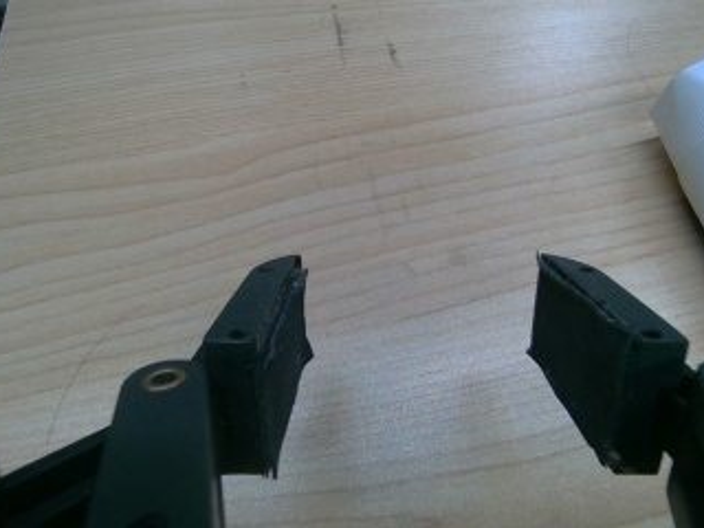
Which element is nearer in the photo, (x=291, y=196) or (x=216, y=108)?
(x=291, y=196)

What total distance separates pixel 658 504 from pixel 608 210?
90 mm

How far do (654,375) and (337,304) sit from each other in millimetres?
94

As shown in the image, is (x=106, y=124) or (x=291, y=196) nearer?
(x=291, y=196)

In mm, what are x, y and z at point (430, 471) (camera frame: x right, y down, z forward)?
(20, 54, 123)

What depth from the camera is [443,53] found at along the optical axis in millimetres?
200

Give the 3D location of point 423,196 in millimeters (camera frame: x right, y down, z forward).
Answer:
(25, -23, 165)

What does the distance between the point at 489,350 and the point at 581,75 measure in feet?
0.413

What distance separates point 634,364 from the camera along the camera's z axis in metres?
0.068

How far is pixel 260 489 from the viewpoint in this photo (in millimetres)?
124

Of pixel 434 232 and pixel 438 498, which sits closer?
pixel 438 498

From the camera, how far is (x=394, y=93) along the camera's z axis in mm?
190

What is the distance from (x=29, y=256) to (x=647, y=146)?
8.68 inches

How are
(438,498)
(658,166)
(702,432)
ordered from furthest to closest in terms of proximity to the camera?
(658,166)
(438,498)
(702,432)

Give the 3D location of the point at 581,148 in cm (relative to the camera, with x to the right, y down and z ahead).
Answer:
(8.4, -4.2, 17.1)

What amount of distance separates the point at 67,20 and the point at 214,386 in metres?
0.229

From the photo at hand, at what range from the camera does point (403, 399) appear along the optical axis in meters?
0.133

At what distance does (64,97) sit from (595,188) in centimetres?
21.0

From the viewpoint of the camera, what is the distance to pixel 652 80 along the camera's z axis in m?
0.186

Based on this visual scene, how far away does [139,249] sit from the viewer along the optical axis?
0.162 m

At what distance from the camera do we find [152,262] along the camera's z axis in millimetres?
159

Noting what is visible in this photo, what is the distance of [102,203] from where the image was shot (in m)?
0.172

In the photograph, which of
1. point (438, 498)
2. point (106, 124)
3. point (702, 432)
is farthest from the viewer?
point (106, 124)
